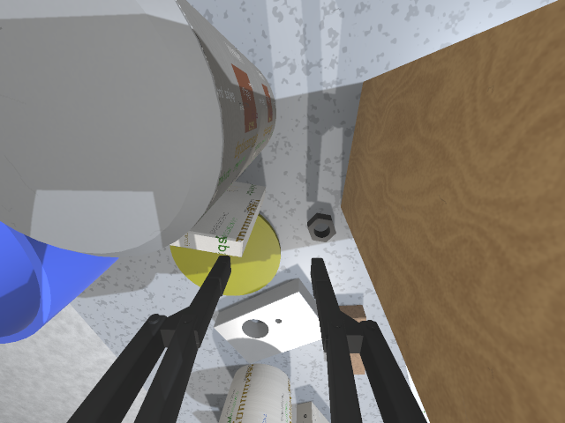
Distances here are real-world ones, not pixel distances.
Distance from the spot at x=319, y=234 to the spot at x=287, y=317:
8.4 centimetres
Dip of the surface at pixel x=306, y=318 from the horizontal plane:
0°
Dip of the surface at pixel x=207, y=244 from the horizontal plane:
0°
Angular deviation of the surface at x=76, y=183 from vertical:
90°
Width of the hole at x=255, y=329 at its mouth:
2.6 centimetres
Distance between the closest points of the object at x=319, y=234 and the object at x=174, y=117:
6.3 centimetres
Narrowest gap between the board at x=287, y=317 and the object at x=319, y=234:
4.7 centimetres
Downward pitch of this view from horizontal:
65°
